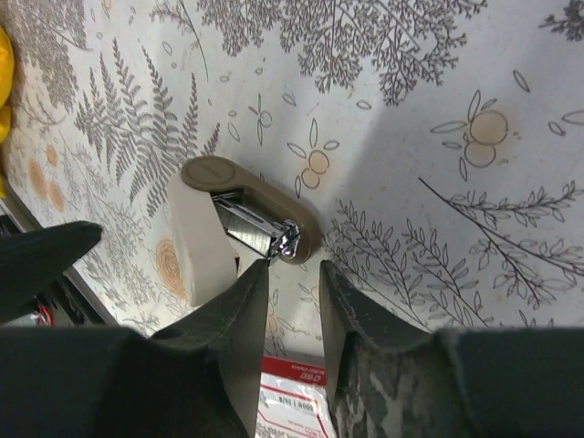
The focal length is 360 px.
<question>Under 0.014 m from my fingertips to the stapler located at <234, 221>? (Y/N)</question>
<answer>N</answer>
